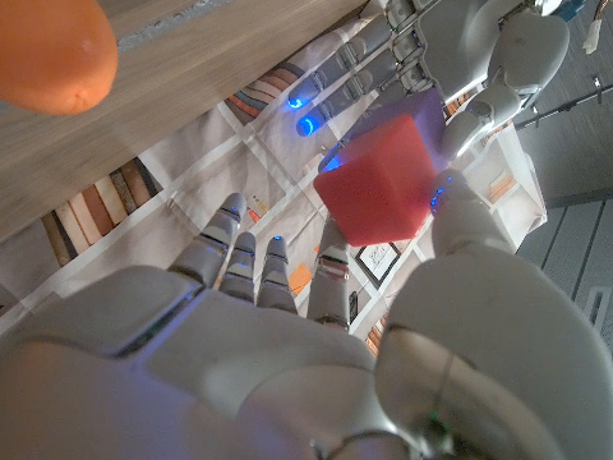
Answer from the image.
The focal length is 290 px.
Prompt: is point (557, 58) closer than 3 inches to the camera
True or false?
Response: false

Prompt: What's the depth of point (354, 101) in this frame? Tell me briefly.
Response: Approximately 9 inches.

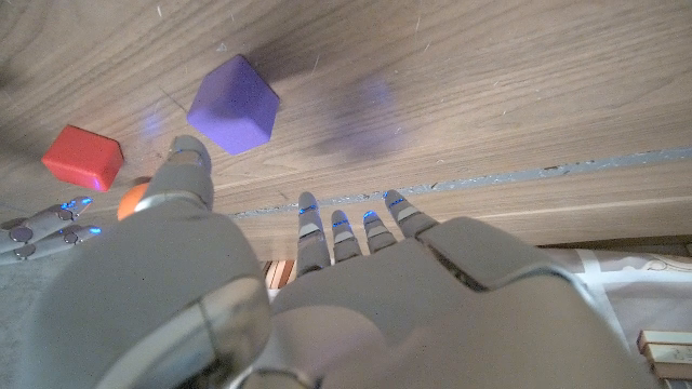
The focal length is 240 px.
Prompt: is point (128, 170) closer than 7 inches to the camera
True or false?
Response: false

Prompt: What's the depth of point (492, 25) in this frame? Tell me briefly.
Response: Approximately 5 inches.

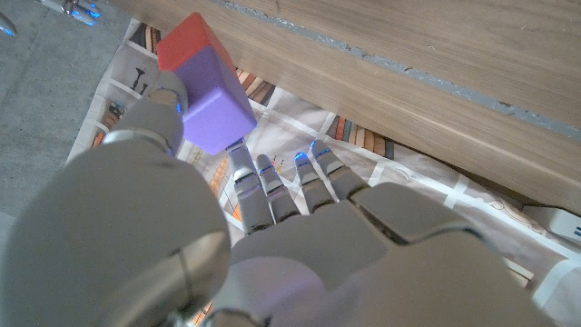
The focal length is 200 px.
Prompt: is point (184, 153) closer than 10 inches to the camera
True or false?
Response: false

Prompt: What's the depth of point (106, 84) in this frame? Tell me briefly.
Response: Approximately 30 inches.

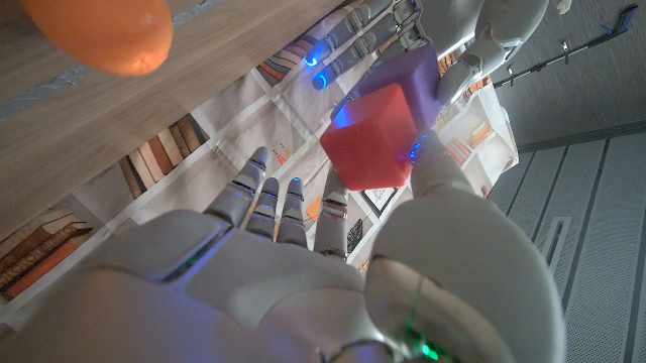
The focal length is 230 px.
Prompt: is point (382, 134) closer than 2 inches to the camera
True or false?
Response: false

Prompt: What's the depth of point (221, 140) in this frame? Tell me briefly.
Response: Approximately 20 inches.

